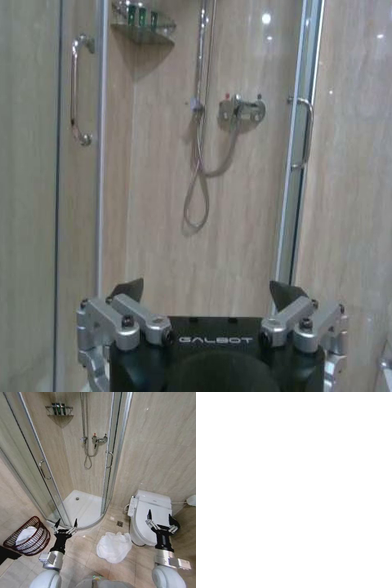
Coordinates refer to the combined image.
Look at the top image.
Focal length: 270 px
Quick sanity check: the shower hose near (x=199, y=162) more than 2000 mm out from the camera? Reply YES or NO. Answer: NO
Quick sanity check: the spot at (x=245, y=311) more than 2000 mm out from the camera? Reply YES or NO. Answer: NO
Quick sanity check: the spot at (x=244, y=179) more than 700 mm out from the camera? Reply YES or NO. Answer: YES
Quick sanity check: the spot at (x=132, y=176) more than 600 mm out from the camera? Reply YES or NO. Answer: YES
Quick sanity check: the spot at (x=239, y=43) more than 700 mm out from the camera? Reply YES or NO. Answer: YES
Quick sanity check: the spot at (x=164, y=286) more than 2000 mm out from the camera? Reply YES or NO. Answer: NO
